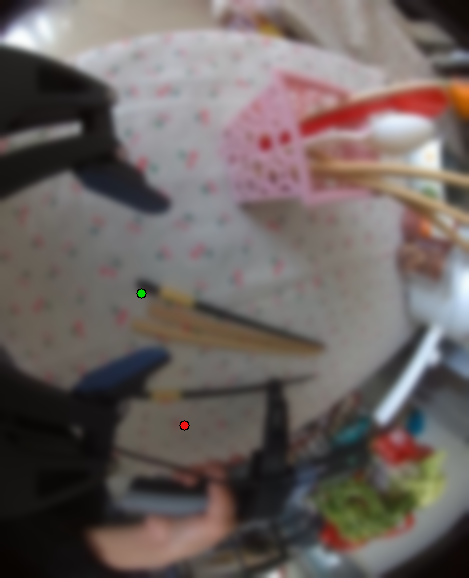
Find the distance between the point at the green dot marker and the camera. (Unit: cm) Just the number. 18.0
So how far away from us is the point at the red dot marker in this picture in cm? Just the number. 23.2
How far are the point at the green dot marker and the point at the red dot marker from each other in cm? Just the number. 18.0
